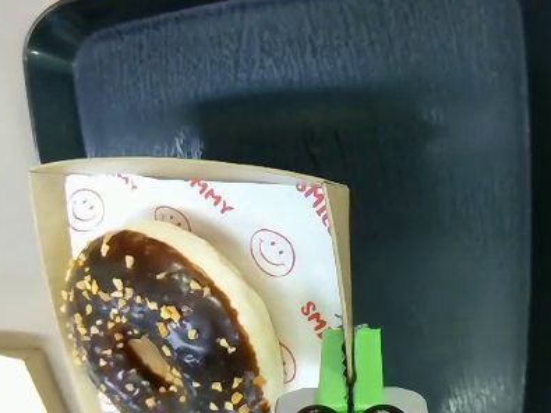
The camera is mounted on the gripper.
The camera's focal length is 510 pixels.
Question: So how far is the spot at pixel (105, 371) from the spot at pixel (101, 283) in inches? Leave out the unit.
Answer: 1.4

Question: How far does the camera sit from the spot at pixel (122, 9) in inches? Leave out the unit.
Answer: 9.9

Question: If I'm looking through this camera, how far away is the spot at pixel (136, 398) in inches? Leave out the unit.
Answer: 6.5

Question: How far is the spot at pixel (59, 69) beyond the spot at pixel (105, 371) as seen from the camera in inches? Leave out the unit.
Answer: 3.9

Question: Give the depth of the spot at pixel (392, 247) relative to the camera. Measure in inches. Leave out the unit.
Answer: 10.6

Question: Along the viewing direction, how far away is the spot at pixel (101, 283) in inches? Leave out the unit.
Answer: 6.3

Question: Estimate the camera's range to the spot at pixel (491, 257). Measure in inches. Leave out the unit.
Answer: 10.2

